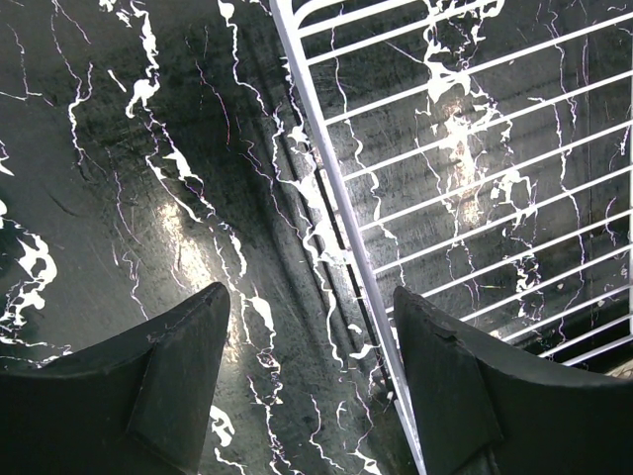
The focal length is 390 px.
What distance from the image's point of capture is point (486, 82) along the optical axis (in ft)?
0.753

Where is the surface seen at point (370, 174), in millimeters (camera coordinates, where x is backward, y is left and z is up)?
(-231, -31, 40)

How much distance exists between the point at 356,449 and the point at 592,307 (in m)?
0.222

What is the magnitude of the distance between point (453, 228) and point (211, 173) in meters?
0.158

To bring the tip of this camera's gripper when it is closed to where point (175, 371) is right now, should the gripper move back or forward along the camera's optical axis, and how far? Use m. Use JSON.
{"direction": "back", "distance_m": 0.058}

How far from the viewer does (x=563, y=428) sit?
0.176ft

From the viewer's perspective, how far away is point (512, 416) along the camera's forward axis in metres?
0.062

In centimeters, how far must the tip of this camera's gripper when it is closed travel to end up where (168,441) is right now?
7.5

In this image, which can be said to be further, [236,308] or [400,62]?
[236,308]

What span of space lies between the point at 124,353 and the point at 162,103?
15.4 cm

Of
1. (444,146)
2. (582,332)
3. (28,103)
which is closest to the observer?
(28,103)

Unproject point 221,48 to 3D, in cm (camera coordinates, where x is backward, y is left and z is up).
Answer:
(-19.2, 4.9, 9.6)

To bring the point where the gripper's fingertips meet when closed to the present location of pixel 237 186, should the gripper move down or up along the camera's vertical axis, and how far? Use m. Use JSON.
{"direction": "up", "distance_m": 0.050}

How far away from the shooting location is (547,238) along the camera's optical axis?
10.91 inches

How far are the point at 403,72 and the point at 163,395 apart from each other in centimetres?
20.2

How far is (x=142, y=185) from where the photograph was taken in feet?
0.667

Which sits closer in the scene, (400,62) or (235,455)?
(400,62)

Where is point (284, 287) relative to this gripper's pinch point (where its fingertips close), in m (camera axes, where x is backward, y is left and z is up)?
(-0.091, 0.019, -0.010)

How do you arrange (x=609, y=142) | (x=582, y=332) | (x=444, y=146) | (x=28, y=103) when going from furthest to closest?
(x=582, y=332)
(x=609, y=142)
(x=444, y=146)
(x=28, y=103)

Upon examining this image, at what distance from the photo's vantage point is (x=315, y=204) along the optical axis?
0.229 meters

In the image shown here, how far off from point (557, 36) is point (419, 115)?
9.9 centimetres

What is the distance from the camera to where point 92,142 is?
19.1 centimetres

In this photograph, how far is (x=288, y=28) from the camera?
7.70 inches

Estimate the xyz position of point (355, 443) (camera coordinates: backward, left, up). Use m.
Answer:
(-0.296, -0.029, -0.156)

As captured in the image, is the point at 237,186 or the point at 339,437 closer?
the point at 237,186

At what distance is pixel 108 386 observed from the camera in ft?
0.201

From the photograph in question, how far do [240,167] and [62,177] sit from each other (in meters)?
0.089
